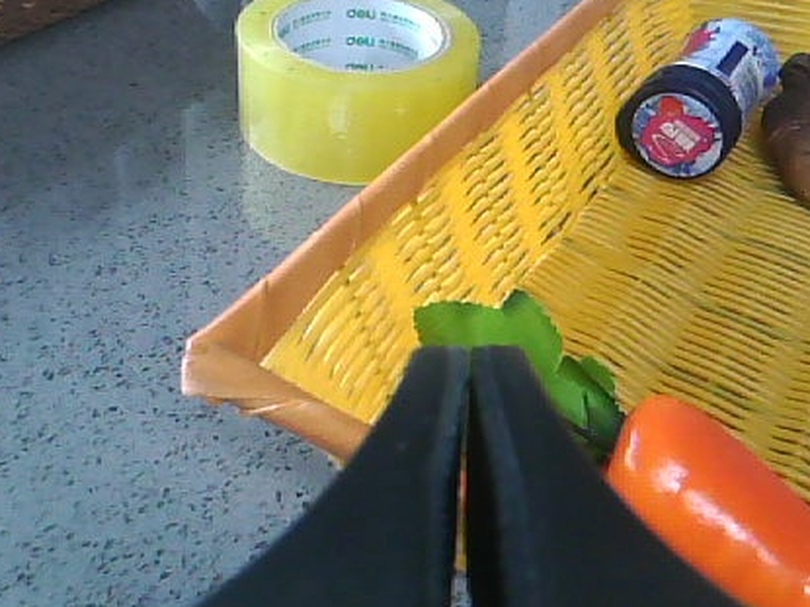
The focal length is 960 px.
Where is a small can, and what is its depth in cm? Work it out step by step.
Position in the image: (682, 121)
Endpoints: (667, 65), (741, 135)
Size in the image = sqrt((741 - 667)^2 + (135 - 65)^2) = 102 px
Actual size ≈ 4.2 cm
Distance = focal length * actual size / size in the image = 960 * 4.2 / 102 = 39.5 cm
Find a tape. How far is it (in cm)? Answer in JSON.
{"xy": [330, 77], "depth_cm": 40.1}
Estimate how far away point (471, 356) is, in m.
0.109
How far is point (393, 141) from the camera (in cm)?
41.2
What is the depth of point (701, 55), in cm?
41.6
